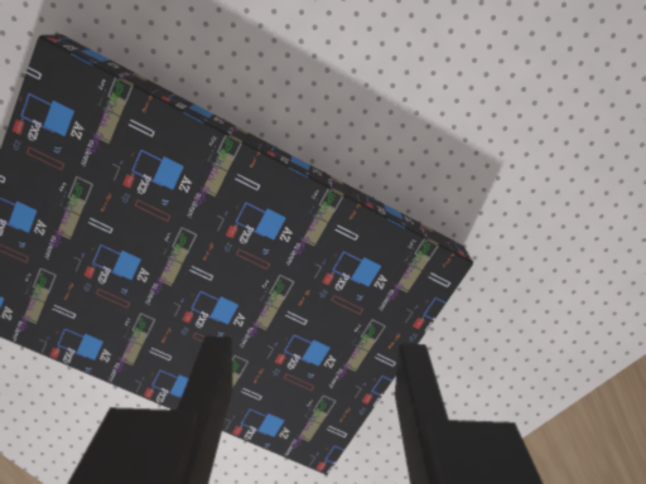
| the spot at column 456, row 227 camera range | 11.3 in |
| estimated 3D distance, the book @ column 201, row 252 to the spot at column 150, row 301 | 1.5 in |
| the spot at column 427, row 212 ↔ the spot at column 563, row 227 distance | 2.8 in |
| the book @ column 201, row 252 depth estimate | 10.6 in |
| the spot at column 456, row 227 to the spot at column 240, row 150 straight line | 4.5 in |
| the spot at column 150, row 301 z distance from camera | 10.9 in |
